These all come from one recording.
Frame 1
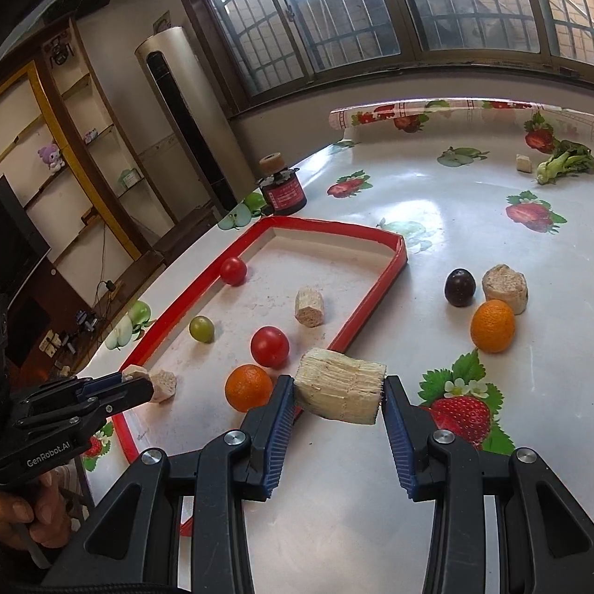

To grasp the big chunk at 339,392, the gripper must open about 4cm.
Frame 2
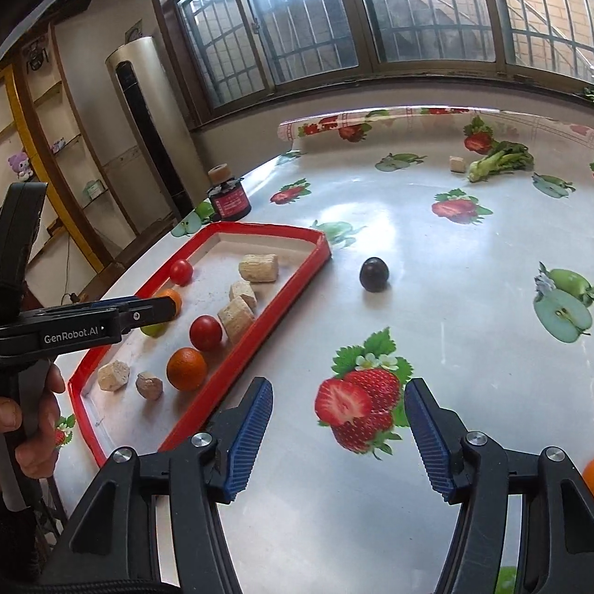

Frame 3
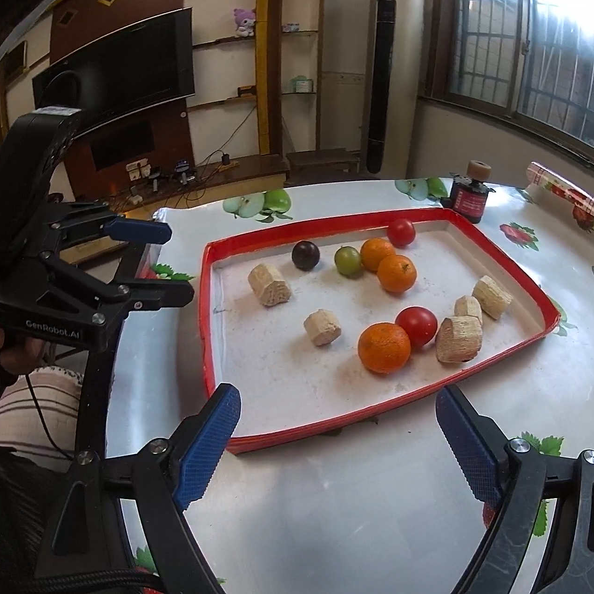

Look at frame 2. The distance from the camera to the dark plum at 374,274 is 24cm.
